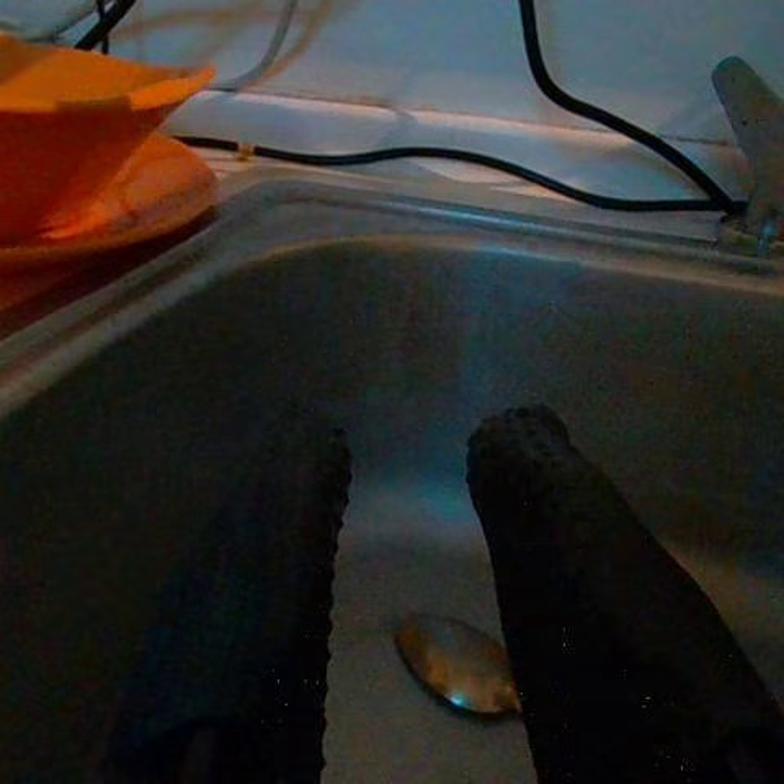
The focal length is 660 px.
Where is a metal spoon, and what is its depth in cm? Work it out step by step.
Pixel: (458, 667)
Endpoints: (441, 701), (477, 627)
Apparent size = √((477 − 441)² + (701 − 627)²) = 82 px
True size ≈ 3.9 cm
Depth = focal length × true size ÷ apparent size = 660 × 3.9 ÷ 82 = 31.4 cm
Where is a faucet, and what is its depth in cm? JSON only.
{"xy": [778, 144], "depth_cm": 27.1}
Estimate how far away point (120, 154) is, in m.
0.25
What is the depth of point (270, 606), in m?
0.06
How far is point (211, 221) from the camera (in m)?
0.30
